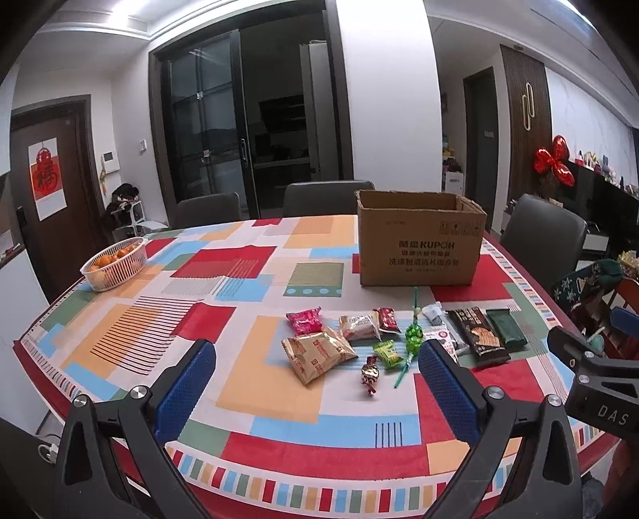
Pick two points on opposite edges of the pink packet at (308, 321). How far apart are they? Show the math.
True size ≈ 4.4 cm
Edge pixels: (291, 325), (321, 319)
Size in the image = √((321 - 291)² + (325 - 319)²) = 31 px
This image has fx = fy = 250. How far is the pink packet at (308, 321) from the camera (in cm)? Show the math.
Distance from the camera = focal length × true size / size in the image = 250 × 4.4 / 31 = 35.5 cm
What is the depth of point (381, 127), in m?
1.288
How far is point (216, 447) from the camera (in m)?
0.200
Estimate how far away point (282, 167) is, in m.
2.512
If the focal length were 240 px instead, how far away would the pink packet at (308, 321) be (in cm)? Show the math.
Distance from the camera = focal length × true size / size in the image = 240 × 4.4 / 31 = 34.1 cm
